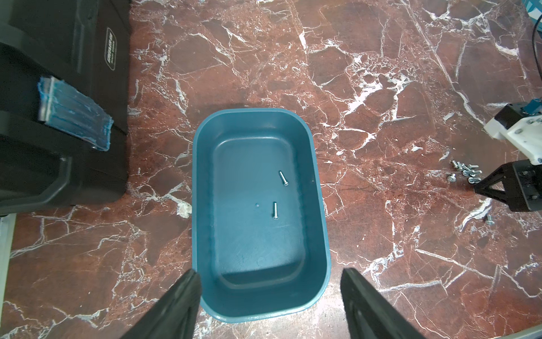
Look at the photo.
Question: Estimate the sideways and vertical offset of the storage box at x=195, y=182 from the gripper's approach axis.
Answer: 9cm left; 3cm down

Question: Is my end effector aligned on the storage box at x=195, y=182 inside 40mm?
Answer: no

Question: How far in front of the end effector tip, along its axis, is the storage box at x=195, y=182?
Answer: 14cm

